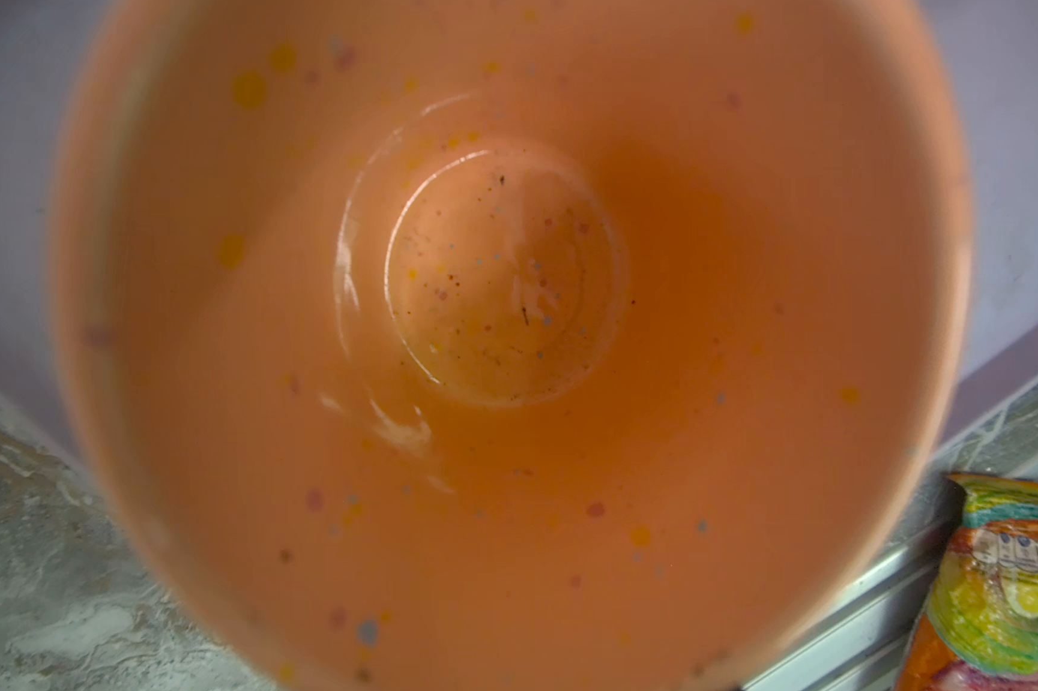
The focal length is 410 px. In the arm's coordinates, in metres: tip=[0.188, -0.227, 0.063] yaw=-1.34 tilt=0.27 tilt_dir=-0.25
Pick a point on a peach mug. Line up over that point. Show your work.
Peach mug: at (512, 269)
Spot straight below the gripper: (512, 454)
Gap right in the picture ≈ 0.000 m
Gap up in the picture ≈ 0.063 m
Picture right, in the arm's axes = (cos(yaw), sin(yaw)) = (cos(-1.34), sin(-1.34)) = (0.229, -0.973)
Picture up, in the arm's axes = (-sin(yaw), cos(yaw)) = (0.973, 0.229)
Move = gap right × picture right + gap up × picture up = 0.000 × (0.229, -0.973) + 0.063 × (0.973, 0.229) = (0.061, 0.014) m
New position = tip + move = (0.188, -0.227) + (0.061, 0.014) = (0.249, -0.213) m
Length of the move = √(0.061² + 0.014²) = 0.063 m
Lined up to begin with (within 0.02 m)? 0.063 ≥ 0.02, so no
